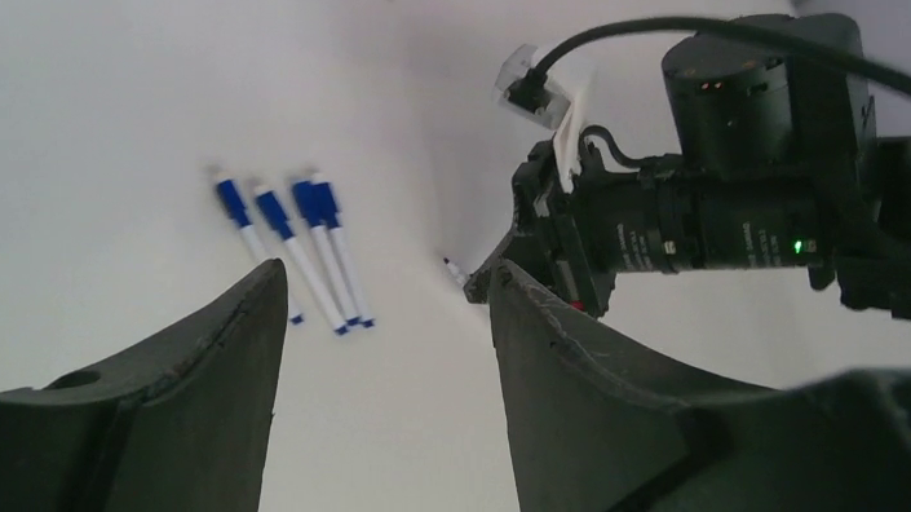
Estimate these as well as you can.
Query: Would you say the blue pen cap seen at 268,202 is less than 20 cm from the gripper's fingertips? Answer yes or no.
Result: no
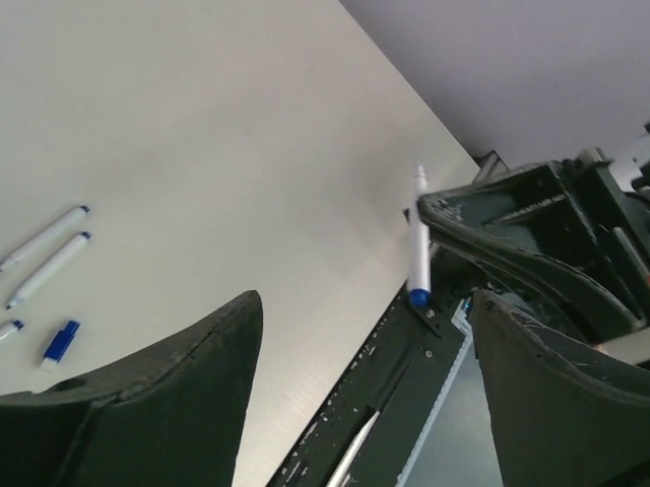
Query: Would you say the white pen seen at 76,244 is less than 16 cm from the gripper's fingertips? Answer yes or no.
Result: no
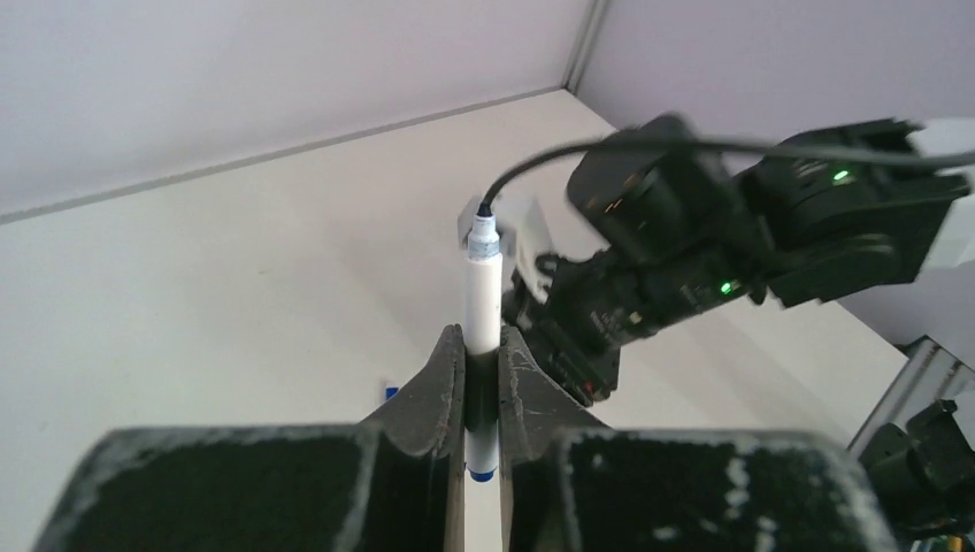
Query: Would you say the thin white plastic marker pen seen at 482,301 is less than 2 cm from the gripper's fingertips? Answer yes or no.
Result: no
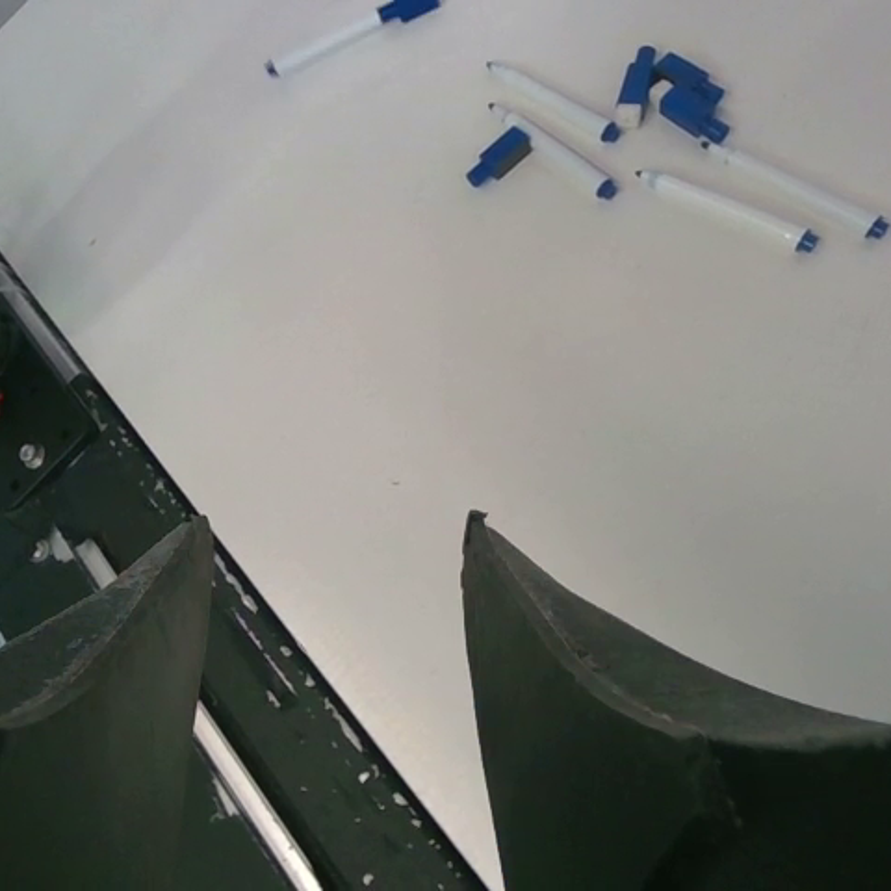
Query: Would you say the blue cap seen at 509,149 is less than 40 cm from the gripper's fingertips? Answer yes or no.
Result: yes
